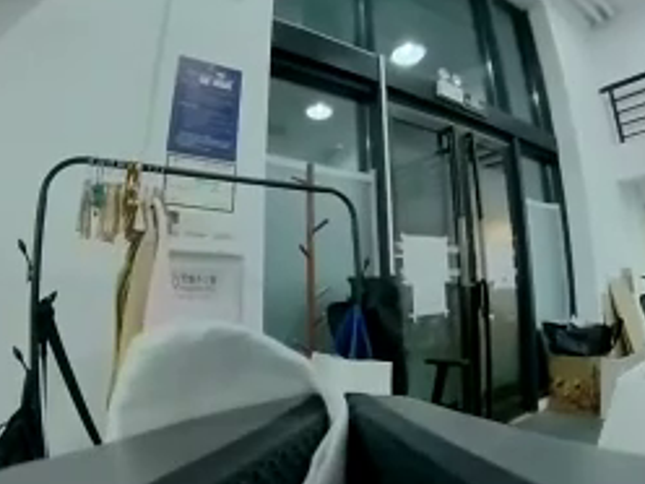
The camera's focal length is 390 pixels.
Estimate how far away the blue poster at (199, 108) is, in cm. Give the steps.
Actual span: about 29.0 cm
Opposite edges: (171, 105), (238, 114)
Span in the image = sqrt((238 - 171)^2 + (114 - 105)^2) = 68 px
Distance = focal length * actual span / span in the image = 390 * 29.0 / 68 = 166.3 cm
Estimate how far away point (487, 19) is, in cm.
386.4
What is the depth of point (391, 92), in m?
2.716
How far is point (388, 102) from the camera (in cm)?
270.0
